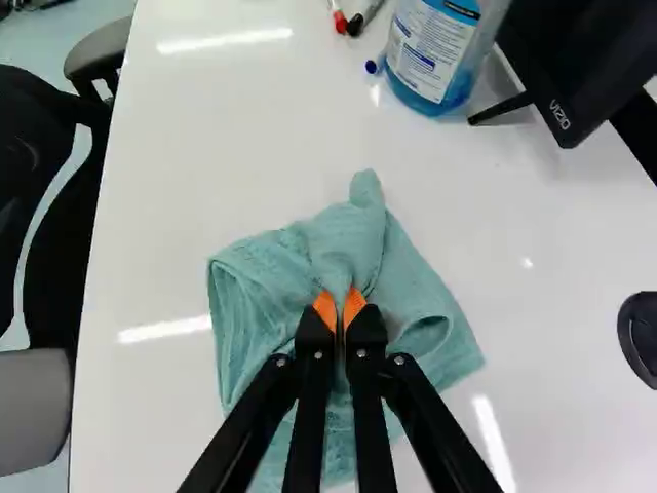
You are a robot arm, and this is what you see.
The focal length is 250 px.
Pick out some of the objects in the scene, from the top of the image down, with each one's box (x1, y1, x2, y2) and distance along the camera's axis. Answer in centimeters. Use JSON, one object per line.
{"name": "black vizio monitor", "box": [469, 0, 657, 148], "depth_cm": 18.9}
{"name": "blue liquid bottle", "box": [385, 0, 510, 117], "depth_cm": 22.5}
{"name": "red marker", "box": [327, 0, 348, 35], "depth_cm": 32.7}
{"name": "black marker", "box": [347, 0, 385, 37], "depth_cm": 32.8}
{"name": "black office chair", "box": [64, 16, 132, 102], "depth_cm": 40.4}
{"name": "blue marker", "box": [364, 49, 386, 75], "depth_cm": 30.1}

